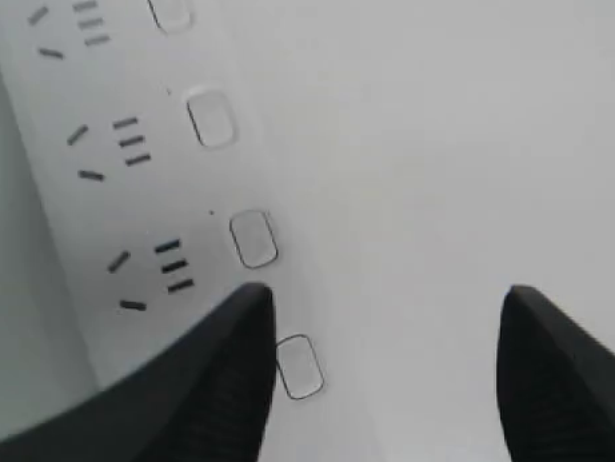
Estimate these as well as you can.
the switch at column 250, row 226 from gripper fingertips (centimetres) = 10.1
